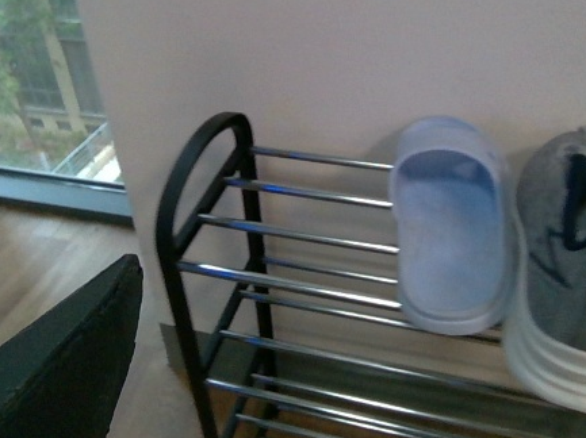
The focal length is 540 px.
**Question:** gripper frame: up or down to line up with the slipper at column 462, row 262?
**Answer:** Down.

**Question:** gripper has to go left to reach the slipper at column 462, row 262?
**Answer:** No.

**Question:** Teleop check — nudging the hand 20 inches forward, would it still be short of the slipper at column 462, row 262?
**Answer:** No.

